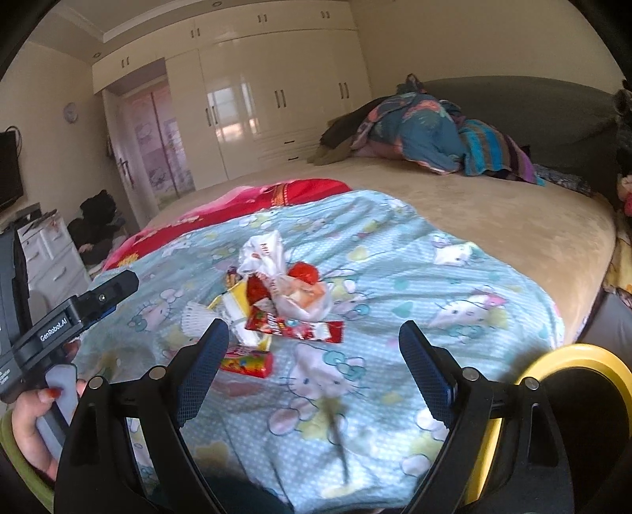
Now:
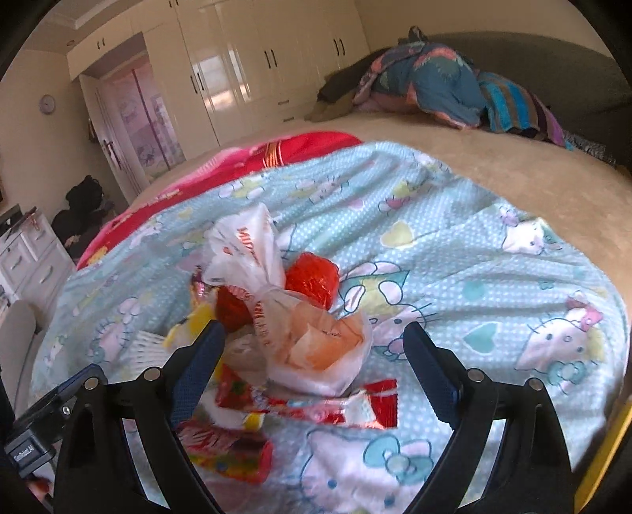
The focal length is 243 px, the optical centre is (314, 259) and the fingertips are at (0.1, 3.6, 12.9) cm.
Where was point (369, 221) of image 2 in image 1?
[342, 246]
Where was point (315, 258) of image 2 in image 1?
[305, 264]
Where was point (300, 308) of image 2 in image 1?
[294, 281]
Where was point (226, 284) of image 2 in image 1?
[254, 272]
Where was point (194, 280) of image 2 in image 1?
[229, 273]
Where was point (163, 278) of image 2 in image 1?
[201, 274]
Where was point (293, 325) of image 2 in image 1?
[290, 288]
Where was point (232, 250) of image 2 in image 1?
[258, 254]
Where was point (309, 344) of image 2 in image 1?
[297, 296]
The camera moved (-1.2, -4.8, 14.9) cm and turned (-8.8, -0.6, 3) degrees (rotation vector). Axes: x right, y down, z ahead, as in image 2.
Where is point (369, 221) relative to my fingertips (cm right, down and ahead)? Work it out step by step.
Match in image 1: (342, 246)
Lens distortion: small
Corrected for the turn = (342, 246) rotated by (8.8, 0.6, -3) degrees = (343, 206)
Shift in x = 343 - 369 = -26 px
Pixels from centre = 343 - 314 = 29 px
Depth = (focal length * move right - pixels from centre * move ahead) / shift = (243 * (-1.2) - 29 * 14.9) / (-26) = (-291.6 - 432.1) / (-26) = -723.7 / (-26) = 27.8 cm
Right of the camera = (x - centre x) * depth / focal length = (369 - 314) * 27.8 / 243 = 6.3 cm
Down from the camera = (y - centre y) * depth / focal length = (221 - 259) * 27.8 / 243 = -4.3 cm
Offset = (right, down, depth) - fingertips = (6.3, -4.3, 27.8) - (0.1, 3.6, 12.9) = (6.2, -7.9, 14.9) cm
Would closing now pinch that exact spot? no
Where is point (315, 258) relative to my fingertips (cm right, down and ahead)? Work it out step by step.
Match in image 1: (305, 264)
Lens distortion: small
Corrected for the turn = (305, 264) rotated by (8.8, 0.6, -3) degrees = (307, 227)
Shift in y = 227 - 258 = -31 px
Pixels from centre = 227 - 259 = -32 px
Depth = (focal length * move down - pixels from centre * move ahead) / shift = (243 * (-4.8) - (-32) * 14.9) / (-31) = (-1166.4 - (-476.8)) / (-31) = -689.6 / (-31) = 22.2 cm
Right of the camera = (x - centre x) * depth / focal length = (315 - 314) * 22.2 / 243 = 0.1 cm
Down from the camera = (y - centre y) * depth / focal length = (258 - 259) * 22.2 / 243 = -0.1 cm
Offset = (right, down, depth) - fingertips = (0.1, -0.1, 22.2) - (0.1, 3.6, 12.9) = (0.0, -3.7, 9.3) cm
Would closing now pinch that exact spot? no
